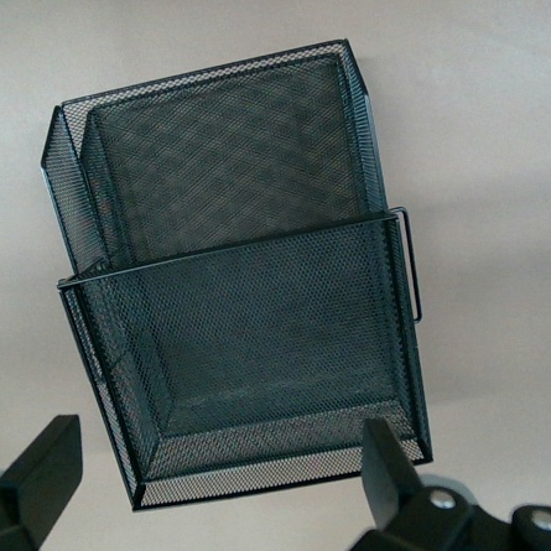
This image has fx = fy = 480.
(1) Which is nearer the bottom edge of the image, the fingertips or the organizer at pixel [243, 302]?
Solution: the fingertips
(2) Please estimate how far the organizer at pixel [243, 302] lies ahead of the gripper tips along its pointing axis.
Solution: 0.334 m
